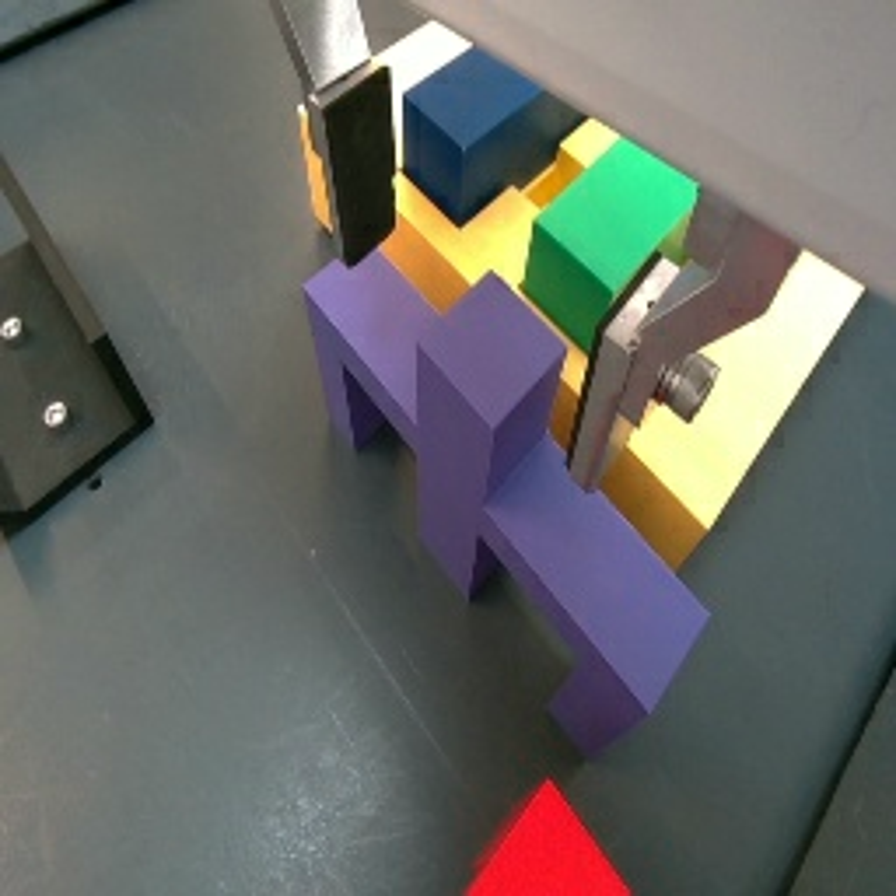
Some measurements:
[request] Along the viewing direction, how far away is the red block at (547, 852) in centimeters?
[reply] 13.0 cm
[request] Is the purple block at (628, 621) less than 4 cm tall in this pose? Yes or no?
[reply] no
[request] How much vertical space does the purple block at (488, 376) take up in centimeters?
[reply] 10.0 cm
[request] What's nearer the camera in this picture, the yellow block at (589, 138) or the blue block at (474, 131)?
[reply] the blue block
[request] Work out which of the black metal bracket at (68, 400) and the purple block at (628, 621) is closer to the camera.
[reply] the purple block
